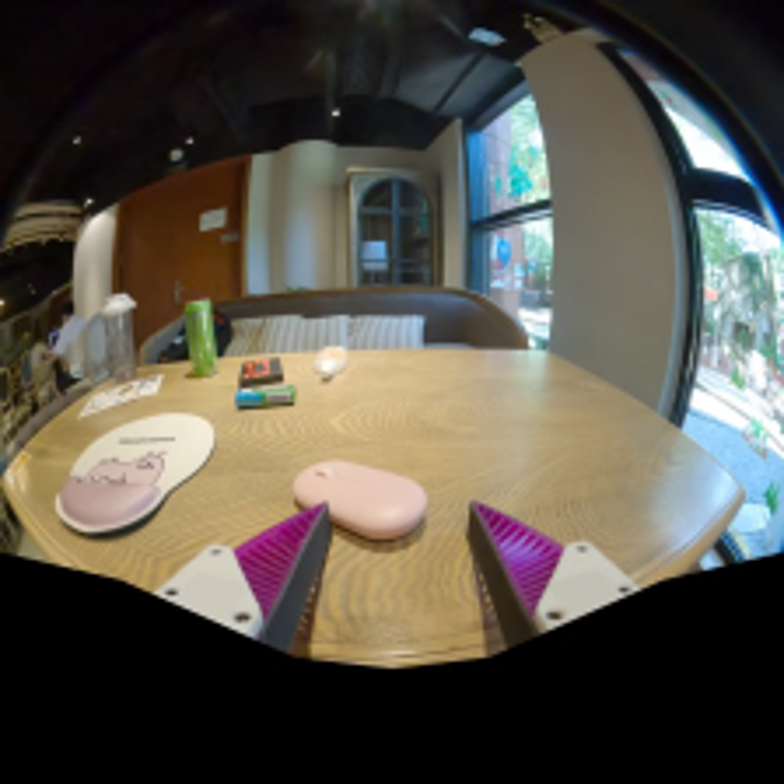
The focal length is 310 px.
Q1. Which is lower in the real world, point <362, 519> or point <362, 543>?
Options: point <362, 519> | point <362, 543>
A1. point <362, 543>

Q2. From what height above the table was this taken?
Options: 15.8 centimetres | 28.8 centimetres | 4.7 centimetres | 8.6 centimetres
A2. 15.8 centimetres

